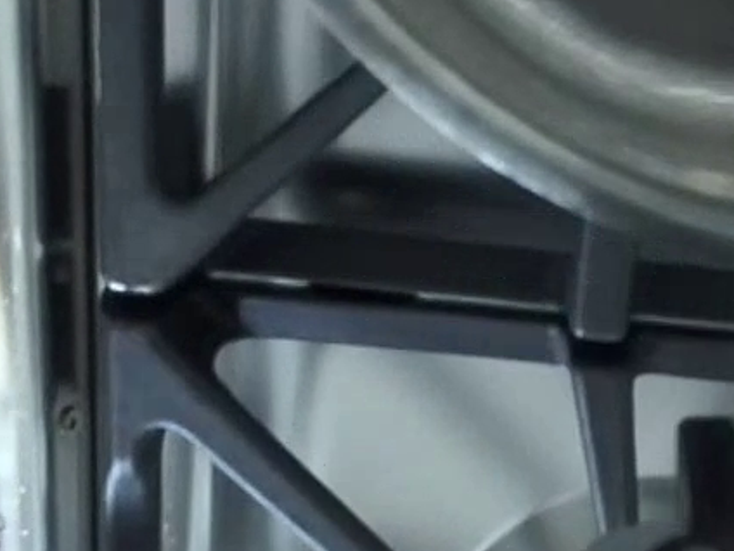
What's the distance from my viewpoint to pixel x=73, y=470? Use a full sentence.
The z-distance from the camera to pixel x=73, y=470 is 30.6cm.

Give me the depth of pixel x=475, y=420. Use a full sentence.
The camera is separated from pixel x=475, y=420 by 31.3cm.

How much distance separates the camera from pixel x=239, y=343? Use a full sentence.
Looking through the camera, pixel x=239, y=343 is about 30.0cm away.

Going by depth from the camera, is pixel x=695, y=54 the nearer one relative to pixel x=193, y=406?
Yes.

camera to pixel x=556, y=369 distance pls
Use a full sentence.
Pixel x=556, y=369 is at a depth of 30.2cm.

